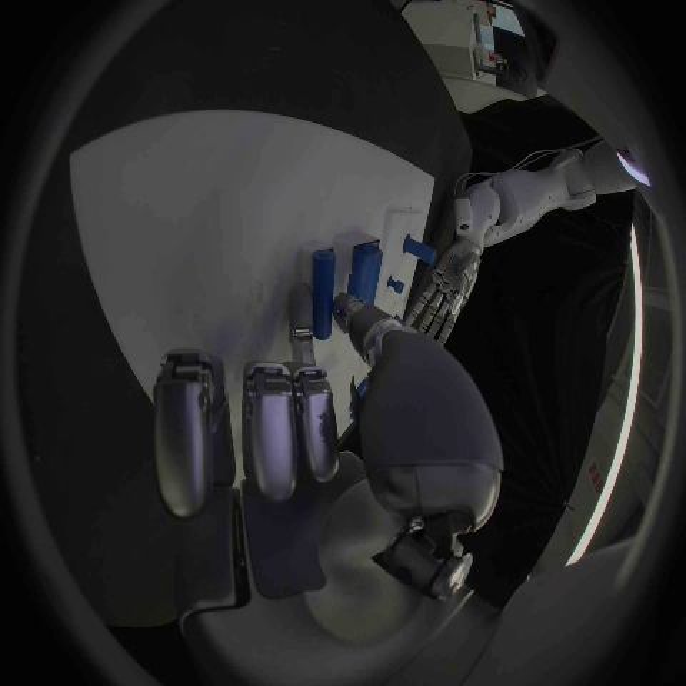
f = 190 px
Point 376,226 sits 17.8 centimetres from the camera.
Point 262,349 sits 13.1 centimetres from the camera.
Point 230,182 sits 7.2 centimetres from the camera.
